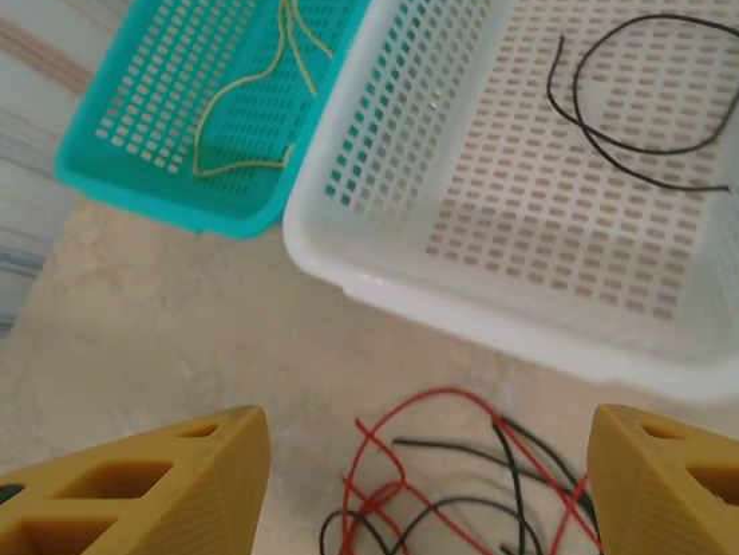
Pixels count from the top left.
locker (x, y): not in the image
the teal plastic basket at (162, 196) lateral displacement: 19.8cm to the left
